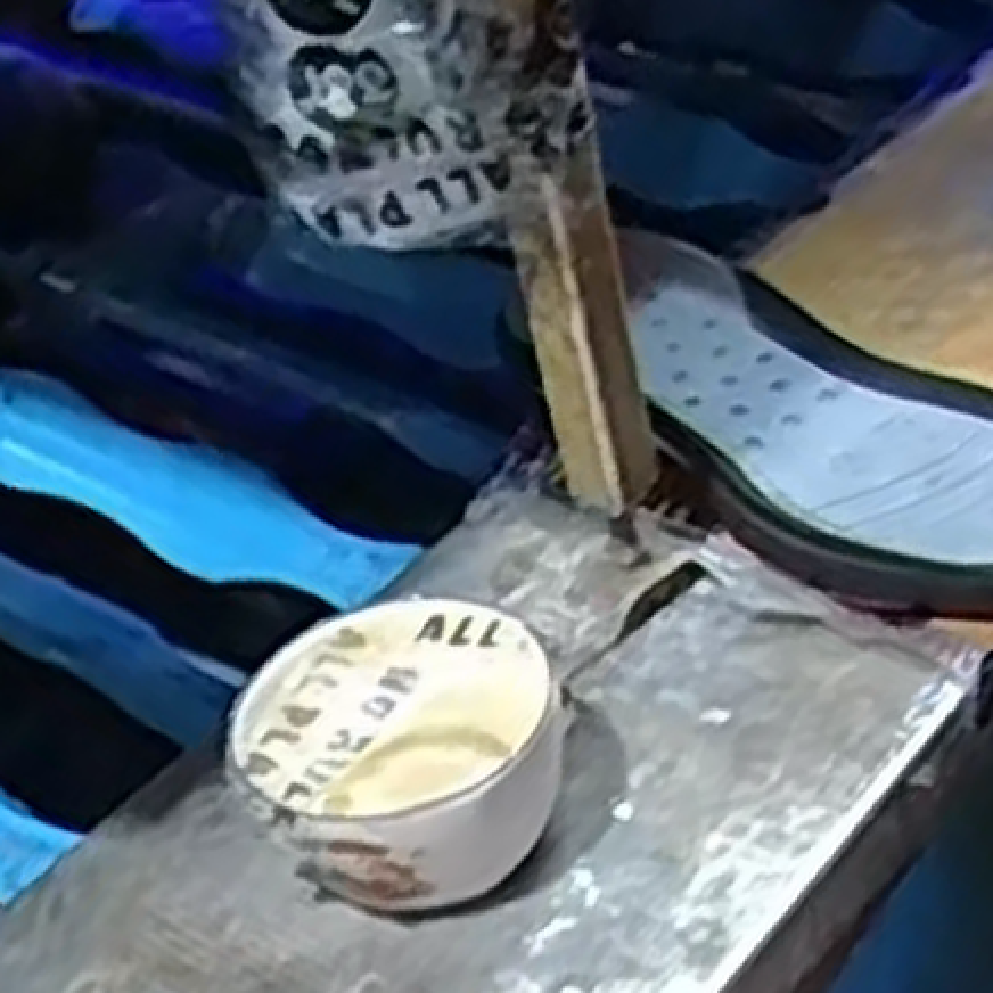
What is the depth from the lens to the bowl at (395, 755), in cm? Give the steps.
Edges: (226, 755), (562, 755)
True size across the line of sight ≈ 11.2 cm
Size in the image = 562 − 226 = 336 px
Focal length ≈ 1810 px
Depth = focal length × true size ÷ size in the image = 1810 × 11.2 ÷ 336 = 60.3 cm
